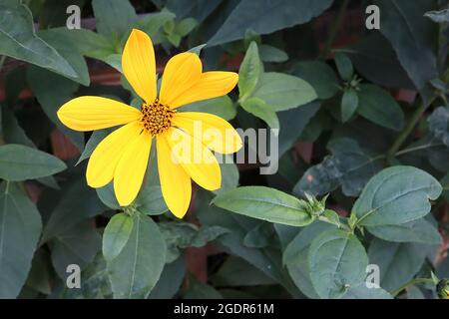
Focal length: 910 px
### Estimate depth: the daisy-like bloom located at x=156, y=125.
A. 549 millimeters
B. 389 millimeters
B. 389 millimeters

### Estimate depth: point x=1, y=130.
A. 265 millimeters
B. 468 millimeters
B. 468 millimeters

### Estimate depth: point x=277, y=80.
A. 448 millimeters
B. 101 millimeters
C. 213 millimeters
A. 448 millimeters

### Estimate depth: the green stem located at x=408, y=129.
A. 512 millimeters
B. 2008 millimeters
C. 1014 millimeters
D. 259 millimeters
A. 512 millimeters

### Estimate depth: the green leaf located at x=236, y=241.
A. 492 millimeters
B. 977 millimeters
A. 492 millimeters

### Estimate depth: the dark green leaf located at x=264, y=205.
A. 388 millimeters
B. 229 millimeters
A. 388 millimeters

